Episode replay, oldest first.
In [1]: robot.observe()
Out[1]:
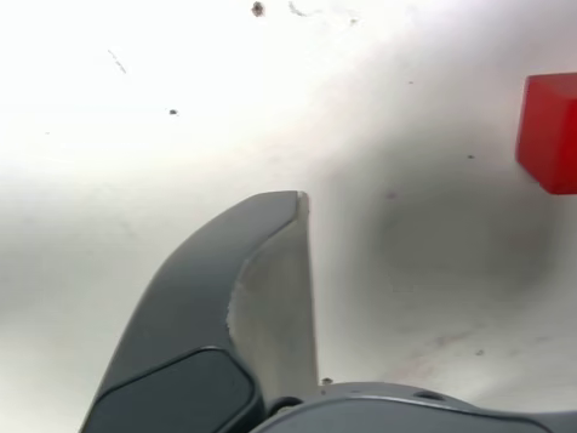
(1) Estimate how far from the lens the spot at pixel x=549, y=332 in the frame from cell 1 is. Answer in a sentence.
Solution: The z-distance from the camera to the spot at pixel x=549, y=332 in the frame from cell 1 is 10.9 inches.
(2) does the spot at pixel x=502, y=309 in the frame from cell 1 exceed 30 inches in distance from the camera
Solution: No
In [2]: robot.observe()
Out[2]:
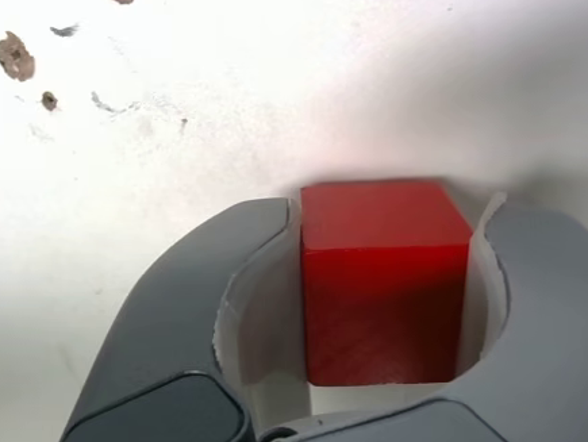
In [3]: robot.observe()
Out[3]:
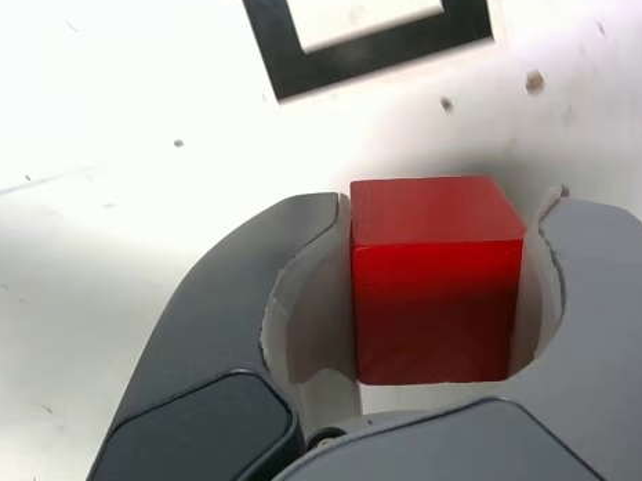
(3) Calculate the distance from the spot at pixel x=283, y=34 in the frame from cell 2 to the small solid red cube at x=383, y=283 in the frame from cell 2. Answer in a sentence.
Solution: The Euclidean distance from the spot at pixel x=283, y=34 in the frame from cell 2 to the small solid red cube at x=383, y=283 in the frame from cell 2 measures 3.0 inches.
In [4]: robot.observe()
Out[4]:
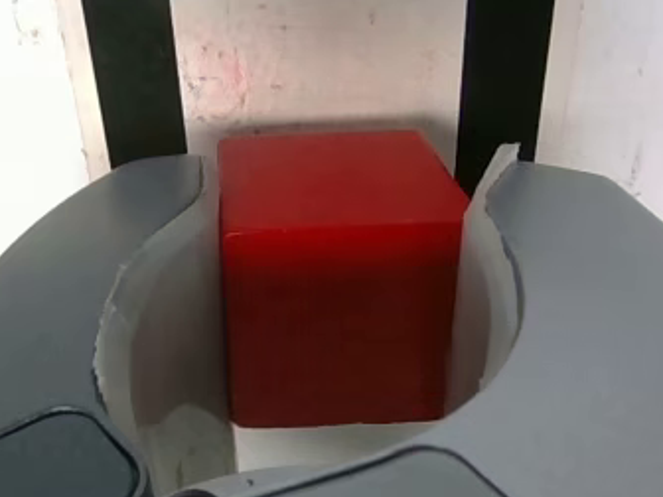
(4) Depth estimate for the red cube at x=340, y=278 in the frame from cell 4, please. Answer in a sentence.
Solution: The depth of the red cube at x=340, y=278 in the frame from cell 4 is 4.7 inches.
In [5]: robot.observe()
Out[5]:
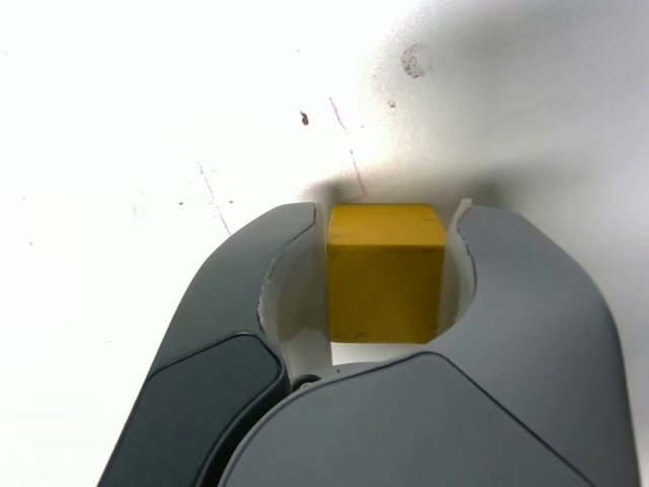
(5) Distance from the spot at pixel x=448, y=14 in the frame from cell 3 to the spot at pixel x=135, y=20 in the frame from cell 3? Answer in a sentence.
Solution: distance from the spot at pixel x=135, y=20 in the frame from cell 3 to the spot at pixel x=448, y=14 in the frame from cell 3 is roughly 5.3 inches
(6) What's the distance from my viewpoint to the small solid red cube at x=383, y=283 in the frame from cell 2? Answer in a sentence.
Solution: From where the picture was taken, the small solid red cube at x=383, y=283 in the frame from cell 2 is about 4.6 inches away.
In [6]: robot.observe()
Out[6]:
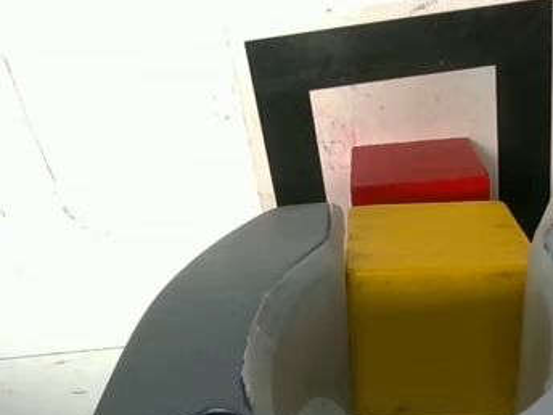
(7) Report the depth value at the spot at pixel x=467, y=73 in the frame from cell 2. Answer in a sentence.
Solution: In camera coordinates, the spot at pixel x=467, y=73 in the frame from cell 2 has a depth of 5.8 inches.
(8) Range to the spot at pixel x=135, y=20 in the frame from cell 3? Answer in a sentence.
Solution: The spot at pixel x=135, y=20 in the frame from cell 3 lies at roughly 9.4 inches from the camera.
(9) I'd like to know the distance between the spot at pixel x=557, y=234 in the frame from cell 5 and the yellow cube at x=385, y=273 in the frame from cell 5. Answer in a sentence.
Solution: The direct distance between the spot at pixel x=557, y=234 in the frame from cell 5 and the yellow cube at x=385, y=273 in the frame from cell 5 works out to 3.0 inches.
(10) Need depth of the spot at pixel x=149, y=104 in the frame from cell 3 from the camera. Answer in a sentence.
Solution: The camera sees the spot at pixel x=149, y=104 in the frame from cell 3 at a depth of 10.0 inches.
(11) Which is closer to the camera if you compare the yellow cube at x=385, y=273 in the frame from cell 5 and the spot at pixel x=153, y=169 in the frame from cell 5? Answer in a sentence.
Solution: Measured from the camera, the closer of the yellow cube at x=385, y=273 in the frame from cell 5 and the spot at pixel x=153, y=169 in the frame from cell 5 is the yellow cube at x=385, y=273 in the frame from cell 5.
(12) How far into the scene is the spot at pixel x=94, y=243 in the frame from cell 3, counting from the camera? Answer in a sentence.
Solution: The distance from the camera to the spot at pixel x=94, y=243 in the frame from cell 3 comes out to 11.4 inches.
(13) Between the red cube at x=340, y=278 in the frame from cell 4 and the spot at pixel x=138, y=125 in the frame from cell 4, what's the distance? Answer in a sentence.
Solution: The distance from the red cube at x=340, y=278 in the frame from cell 4 to the spot at pixel x=138, y=125 in the frame from cell 4 is 2.9 inches.
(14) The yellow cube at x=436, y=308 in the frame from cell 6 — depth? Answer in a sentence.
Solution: The distance between the lens and the yellow cube at x=436, y=308 in the frame from cell 6 is 4.4 inches.
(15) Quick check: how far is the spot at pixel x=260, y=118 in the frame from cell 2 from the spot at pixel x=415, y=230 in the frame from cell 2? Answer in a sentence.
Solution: A string stretched from the spot at pixel x=260, y=118 in the frame from cell 2 to the spot at pixel x=415, y=230 in the frame from cell 2 would measure 2.4 inches.
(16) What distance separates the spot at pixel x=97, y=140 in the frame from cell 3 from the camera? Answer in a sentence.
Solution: The camera depth at the spot at pixel x=97, y=140 in the frame from cell 3 is 10.4 inches.
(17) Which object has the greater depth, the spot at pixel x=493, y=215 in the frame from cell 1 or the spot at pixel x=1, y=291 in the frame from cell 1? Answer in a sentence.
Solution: Of the spot at pixel x=493, y=215 in the frame from cell 1 and the spot at pixel x=1, y=291 in the frame from cell 1, the camera is farther from the spot at pixel x=1, y=291 in the frame from cell 1.
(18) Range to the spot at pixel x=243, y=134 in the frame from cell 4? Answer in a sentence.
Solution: The camera is separated from the spot at pixel x=243, y=134 in the frame from cell 4 by 6.8 inches.
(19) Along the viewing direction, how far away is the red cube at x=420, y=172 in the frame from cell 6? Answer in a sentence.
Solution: The red cube at x=420, y=172 in the frame from cell 6 has a depth from the camera of 7.2 inches.
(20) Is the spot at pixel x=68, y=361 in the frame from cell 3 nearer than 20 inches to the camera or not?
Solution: Yes
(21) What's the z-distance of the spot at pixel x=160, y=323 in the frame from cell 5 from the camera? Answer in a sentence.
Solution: The spot at pixel x=160, y=323 in the frame from cell 5 lies at roughly 7.6 inches from the camera.
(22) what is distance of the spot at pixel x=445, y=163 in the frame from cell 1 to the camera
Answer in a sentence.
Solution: By my estimate, the spot at pixel x=445, y=163 in the frame from cell 1 is 9.0 inches from the camera.
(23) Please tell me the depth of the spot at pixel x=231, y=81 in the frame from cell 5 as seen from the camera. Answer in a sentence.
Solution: From where the picture was taken, the spot at pixel x=231, y=81 in the frame from cell 5 is about 5.5 inches away.
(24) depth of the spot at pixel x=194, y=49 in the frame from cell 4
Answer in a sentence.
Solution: In camera coordinates, the spot at pixel x=194, y=49 in the frame from cell 4 has a depth of 6.4 inches.
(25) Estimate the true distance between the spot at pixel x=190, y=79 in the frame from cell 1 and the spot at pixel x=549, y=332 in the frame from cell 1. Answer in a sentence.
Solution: A straight line from the spot at pixel x=190, y=79 in the frame from cell 1 to the spot at pixel x=549, y=332 in the frame from cell 1 would be 9.8 inches long.
